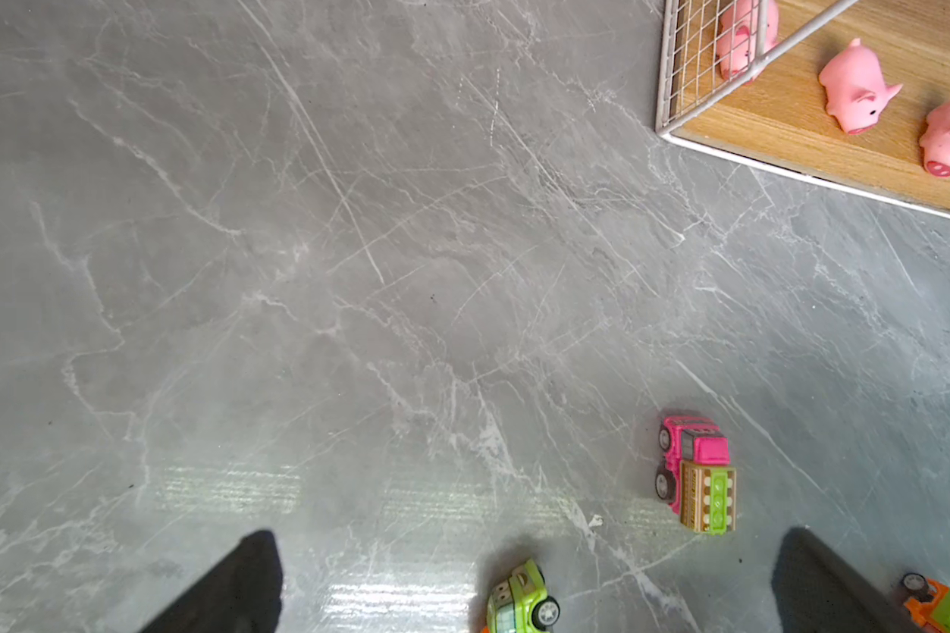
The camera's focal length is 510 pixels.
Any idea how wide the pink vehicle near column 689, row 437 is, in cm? 3.9cm
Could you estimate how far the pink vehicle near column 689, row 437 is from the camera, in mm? 260mm
